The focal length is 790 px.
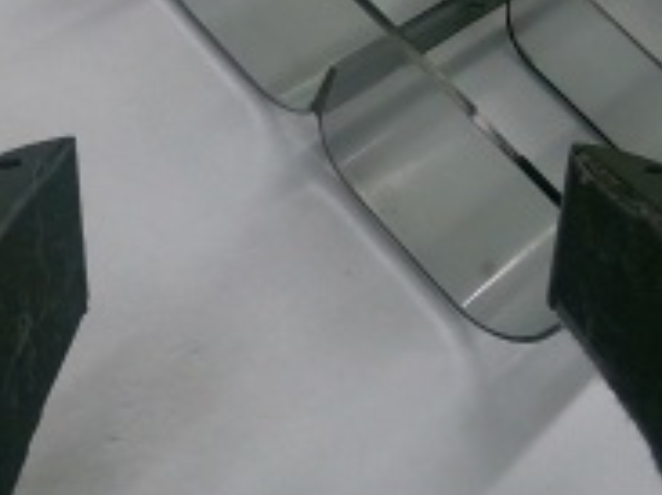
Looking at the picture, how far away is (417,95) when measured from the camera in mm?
128

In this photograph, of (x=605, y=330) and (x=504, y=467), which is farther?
(x=504, y=467)

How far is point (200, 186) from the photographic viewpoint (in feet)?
0.515

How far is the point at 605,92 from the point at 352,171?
2.85 inches

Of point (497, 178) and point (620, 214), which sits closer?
point (620, 214)

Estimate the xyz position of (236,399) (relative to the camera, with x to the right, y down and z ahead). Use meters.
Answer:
(-0.017, 0.027, 0.141)

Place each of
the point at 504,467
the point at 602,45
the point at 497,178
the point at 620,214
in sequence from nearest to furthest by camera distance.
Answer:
the point at 620,214, the point at 497,178, the point at 504,467, the point at 602,45

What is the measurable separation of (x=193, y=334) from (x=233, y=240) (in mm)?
21

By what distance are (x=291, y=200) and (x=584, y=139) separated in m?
0.073

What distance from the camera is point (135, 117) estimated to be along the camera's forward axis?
0.523 ft

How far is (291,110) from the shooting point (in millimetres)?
170

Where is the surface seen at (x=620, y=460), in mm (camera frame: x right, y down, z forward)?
(55, 41, 157)

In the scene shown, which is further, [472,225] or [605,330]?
[472,225]

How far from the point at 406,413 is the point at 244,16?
8.4 centimetres

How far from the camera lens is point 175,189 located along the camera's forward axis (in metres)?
0.155

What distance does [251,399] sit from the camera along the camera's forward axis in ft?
0.466

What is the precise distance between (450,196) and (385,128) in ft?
0.057

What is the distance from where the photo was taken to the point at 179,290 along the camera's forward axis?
147 millimetres

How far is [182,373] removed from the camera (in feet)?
0.462

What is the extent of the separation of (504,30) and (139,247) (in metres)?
0.104

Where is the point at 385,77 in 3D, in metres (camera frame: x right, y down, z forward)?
(0.009, -0.028, 0.131)

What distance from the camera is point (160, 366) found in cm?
14.0

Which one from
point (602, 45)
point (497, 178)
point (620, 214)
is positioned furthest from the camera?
point (602, 45)
